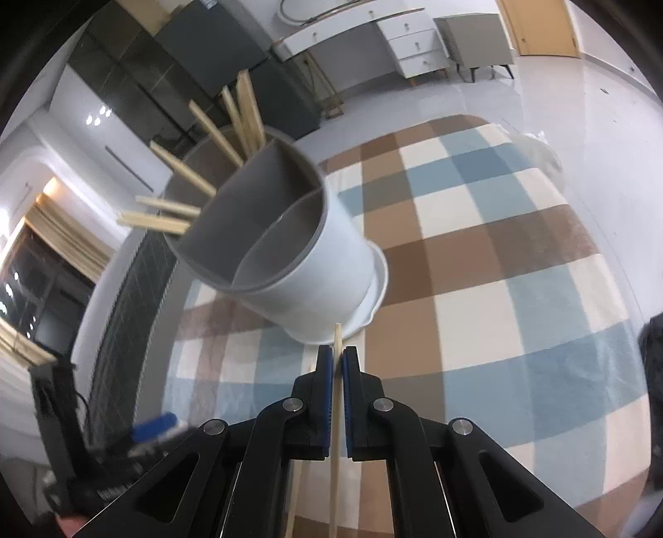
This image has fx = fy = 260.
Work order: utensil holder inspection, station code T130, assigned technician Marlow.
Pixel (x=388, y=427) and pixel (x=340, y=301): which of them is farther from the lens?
pixel (x=340, y=301)
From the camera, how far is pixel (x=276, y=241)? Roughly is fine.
around 16 centimetres
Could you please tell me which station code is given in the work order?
The station code given in the work order is T130.
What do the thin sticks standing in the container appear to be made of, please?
Wood or bamboo
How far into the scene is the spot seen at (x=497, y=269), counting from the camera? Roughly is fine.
around 18 centimetres
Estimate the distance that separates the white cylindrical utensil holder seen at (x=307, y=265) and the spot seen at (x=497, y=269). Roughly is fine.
around 15 centimetres
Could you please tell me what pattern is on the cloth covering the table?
Checks in blue, brown and cream
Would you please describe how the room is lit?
The room is brightly lit by indoor lighting, with reflections visible on the glossy floor.
